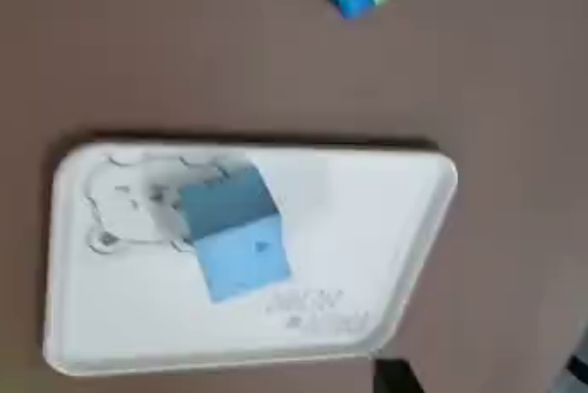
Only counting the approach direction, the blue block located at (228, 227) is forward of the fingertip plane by 28.1 cm.
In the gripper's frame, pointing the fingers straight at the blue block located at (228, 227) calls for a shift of 1.3 cm right and 4.1 cm down.
